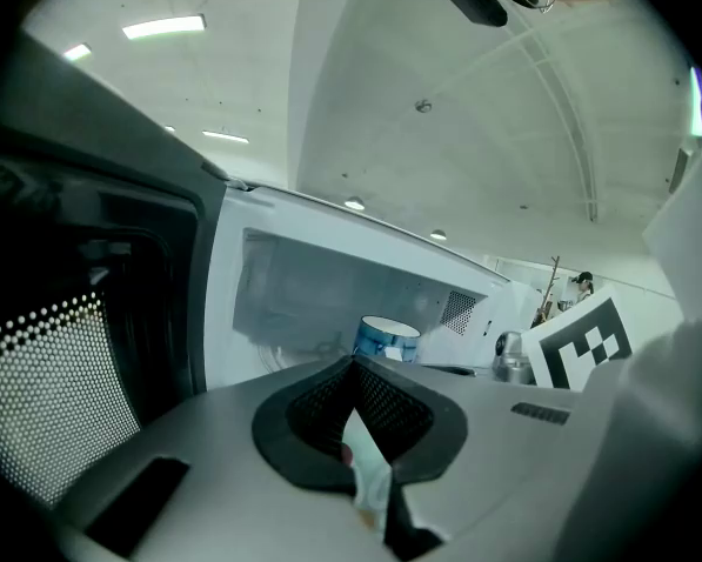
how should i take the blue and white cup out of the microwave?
grip it gently by the sides and keep it upright, since it could be hot or full.
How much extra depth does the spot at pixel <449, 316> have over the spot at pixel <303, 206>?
138 millimetres.
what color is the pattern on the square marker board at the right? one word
black
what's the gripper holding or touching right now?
it looks like the blue cup, at the fingertips
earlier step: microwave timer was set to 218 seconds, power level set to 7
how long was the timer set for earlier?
218 seconds
